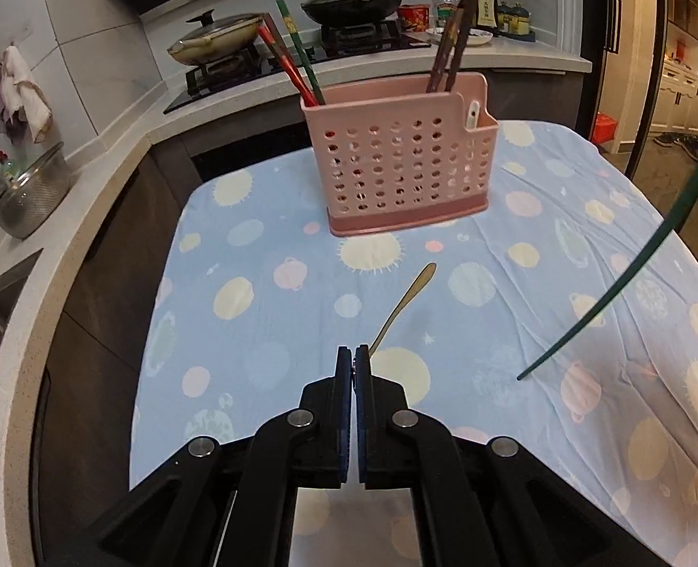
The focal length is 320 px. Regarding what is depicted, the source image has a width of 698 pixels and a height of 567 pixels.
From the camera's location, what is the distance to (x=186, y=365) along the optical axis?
10.57 inches

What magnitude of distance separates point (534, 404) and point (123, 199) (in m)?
0.74

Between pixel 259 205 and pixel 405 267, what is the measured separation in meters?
0.21

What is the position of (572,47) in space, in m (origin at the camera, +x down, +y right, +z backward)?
(-0.768, 0.736, -0.641)

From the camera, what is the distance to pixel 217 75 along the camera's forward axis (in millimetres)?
772

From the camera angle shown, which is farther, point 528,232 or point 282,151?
point 282,151

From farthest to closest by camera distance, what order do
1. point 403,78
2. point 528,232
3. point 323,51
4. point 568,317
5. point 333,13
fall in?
point 323,51, point 333,13, point 528,232, point 403,78, point 568,317

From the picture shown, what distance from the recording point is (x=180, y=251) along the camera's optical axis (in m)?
0.37

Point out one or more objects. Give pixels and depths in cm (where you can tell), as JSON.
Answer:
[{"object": "tablecloth", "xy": [259, 330], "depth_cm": 28.3}, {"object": "thin gold utensil", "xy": [403, 305]}, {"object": "pink holder", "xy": [400, 168], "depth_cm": 28.6}]

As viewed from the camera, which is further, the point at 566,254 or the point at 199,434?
the point at 566,254

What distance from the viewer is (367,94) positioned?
0.910 feet

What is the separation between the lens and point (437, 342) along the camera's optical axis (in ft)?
0.82

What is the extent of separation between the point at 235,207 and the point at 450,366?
332mm

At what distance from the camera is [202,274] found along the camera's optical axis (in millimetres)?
338

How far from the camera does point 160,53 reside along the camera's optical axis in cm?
86.5

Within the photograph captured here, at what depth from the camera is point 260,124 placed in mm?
702

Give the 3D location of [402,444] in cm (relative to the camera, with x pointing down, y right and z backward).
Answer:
(4.1, 1.3, -7.4)

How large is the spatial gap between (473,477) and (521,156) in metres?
0.47
